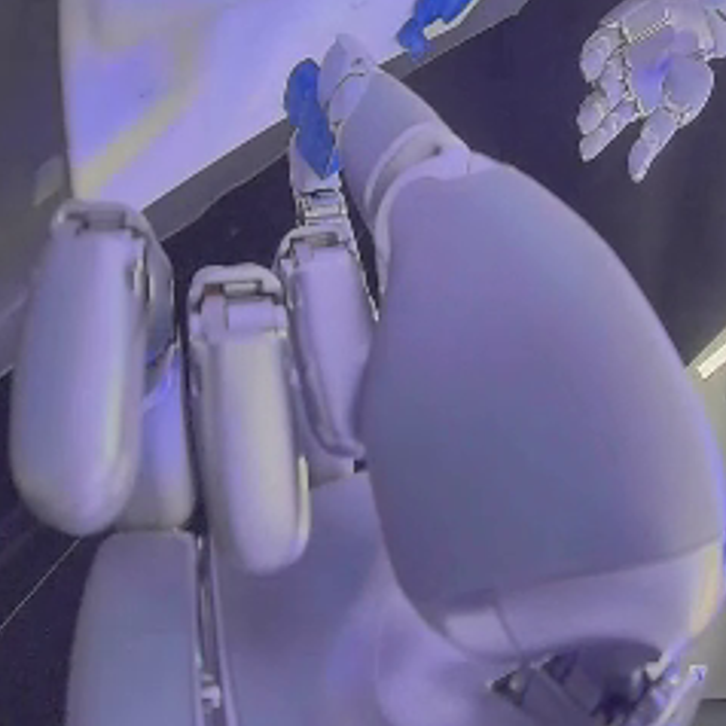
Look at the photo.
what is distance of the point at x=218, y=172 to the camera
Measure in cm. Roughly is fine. 23 centimetres
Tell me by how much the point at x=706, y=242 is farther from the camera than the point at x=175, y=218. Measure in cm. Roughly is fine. 69 centimetres
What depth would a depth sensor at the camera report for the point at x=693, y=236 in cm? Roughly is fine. 93 centimetres
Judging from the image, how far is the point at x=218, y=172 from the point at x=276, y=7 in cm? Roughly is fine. 12 centimetres
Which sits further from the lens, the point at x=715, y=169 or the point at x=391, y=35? the point at x=715, y=169
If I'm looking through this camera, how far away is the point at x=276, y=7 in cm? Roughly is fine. 12 centimetres
